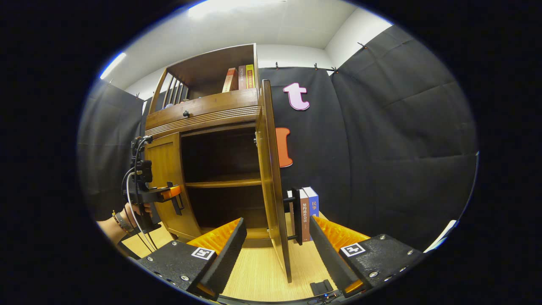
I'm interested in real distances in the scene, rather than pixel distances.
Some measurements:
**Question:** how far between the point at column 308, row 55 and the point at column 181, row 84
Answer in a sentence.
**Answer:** As the crow flies, the point at column 308, row 55 to the point at column 181, row 84 is 1123 millimetres.

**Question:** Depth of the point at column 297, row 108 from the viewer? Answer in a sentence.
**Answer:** The camera depth at the point at column 297, row 108 is 836 millimetres.

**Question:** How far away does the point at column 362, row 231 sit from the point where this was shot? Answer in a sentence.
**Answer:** The picture puts the point at column 362, row 231 at a depth of 654 millimetres.

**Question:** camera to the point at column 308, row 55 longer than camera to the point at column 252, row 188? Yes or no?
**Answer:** yes

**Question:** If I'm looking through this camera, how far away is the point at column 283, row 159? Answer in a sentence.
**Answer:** In camera coordinates, the point at column 283, row 159 has a depth of 807 millimetres.

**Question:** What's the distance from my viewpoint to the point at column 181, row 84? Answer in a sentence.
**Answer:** The distance from the camera to the point at column 181, row 84 is 611 millimetres.

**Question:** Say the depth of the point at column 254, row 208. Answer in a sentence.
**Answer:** In this image, the depth of the point at column 254, row 208 is roughly 762 millimetres.

